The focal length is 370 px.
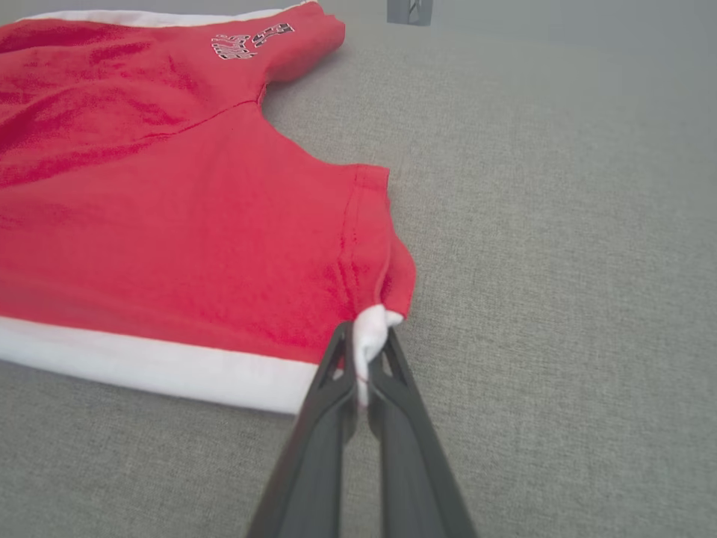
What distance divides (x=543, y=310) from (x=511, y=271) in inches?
0.97

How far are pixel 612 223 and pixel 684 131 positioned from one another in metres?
0.093

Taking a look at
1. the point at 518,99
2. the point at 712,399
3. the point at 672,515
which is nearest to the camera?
the point at 672,515

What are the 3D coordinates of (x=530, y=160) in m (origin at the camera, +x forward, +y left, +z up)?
(0.217, -0.099, 0.062)

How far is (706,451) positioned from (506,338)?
91 mm

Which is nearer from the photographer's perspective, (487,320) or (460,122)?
(487,320)

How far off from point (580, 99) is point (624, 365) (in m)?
0.175

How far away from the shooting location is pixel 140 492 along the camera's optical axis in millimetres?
138

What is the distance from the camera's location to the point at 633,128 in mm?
229

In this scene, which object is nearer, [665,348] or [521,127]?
[665,348]

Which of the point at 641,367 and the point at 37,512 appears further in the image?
the point at 641,367

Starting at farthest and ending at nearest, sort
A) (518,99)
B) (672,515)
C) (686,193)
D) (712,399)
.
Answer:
1. (518,99)
2. (686,193)
3. (712,399)
4. (672,515)

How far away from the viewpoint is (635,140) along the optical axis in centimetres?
22.3

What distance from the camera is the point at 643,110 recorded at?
0.238 metres

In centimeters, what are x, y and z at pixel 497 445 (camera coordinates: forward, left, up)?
(14.3, -5.6, -7.1)

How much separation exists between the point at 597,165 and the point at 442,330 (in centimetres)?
13.7

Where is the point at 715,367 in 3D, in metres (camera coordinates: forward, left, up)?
(0.162, -0.165, -0.045)

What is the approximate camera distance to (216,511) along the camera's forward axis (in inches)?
5.07

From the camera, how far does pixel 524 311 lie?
18.0 cm

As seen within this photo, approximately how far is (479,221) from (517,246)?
0.024m

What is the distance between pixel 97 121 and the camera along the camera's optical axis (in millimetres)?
213

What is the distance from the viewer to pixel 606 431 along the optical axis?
14.7cm

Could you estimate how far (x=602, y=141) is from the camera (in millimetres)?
223
